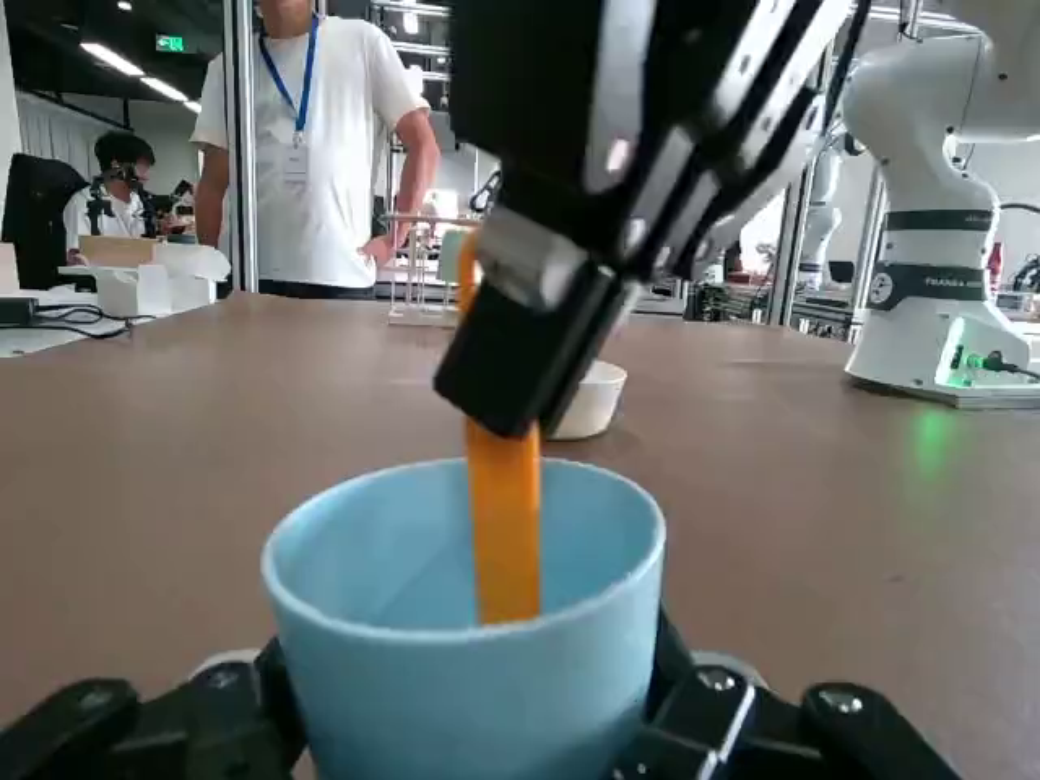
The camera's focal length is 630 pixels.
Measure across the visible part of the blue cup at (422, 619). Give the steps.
Real size ≈ 5.9 cm
Opposite edges: (277, 619), (655, 619)
Apparent size = 655 - 277 = 378 px
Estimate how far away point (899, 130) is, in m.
0.689
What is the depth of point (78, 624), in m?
0.218
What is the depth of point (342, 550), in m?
0.129
